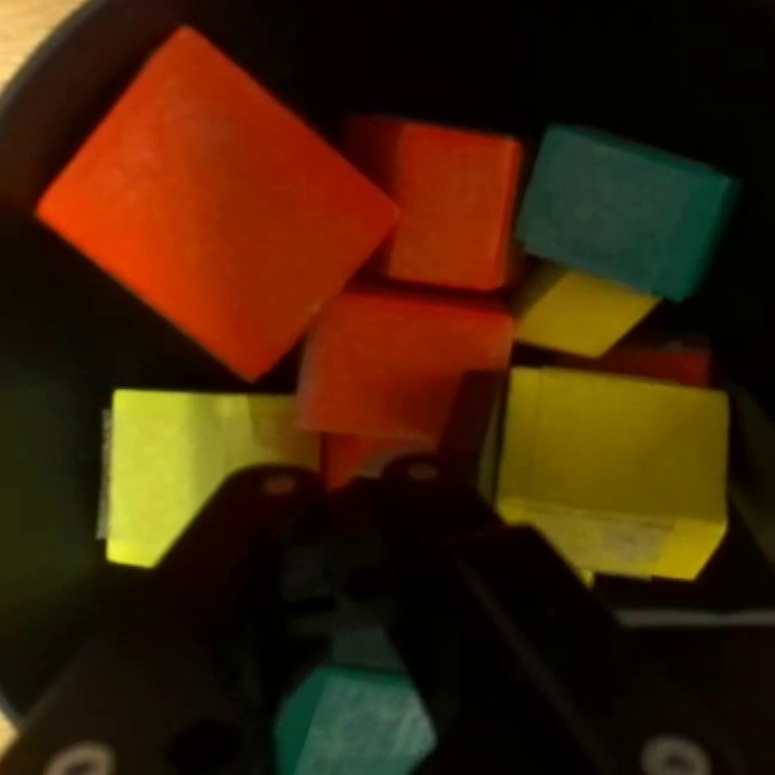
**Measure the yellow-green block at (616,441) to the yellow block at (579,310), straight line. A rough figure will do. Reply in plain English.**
That's roughly 1 inch.

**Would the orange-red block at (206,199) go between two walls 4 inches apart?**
yes

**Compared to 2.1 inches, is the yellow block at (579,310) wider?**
no

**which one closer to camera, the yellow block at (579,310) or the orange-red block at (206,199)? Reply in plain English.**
The nearer one is the orange-red block.

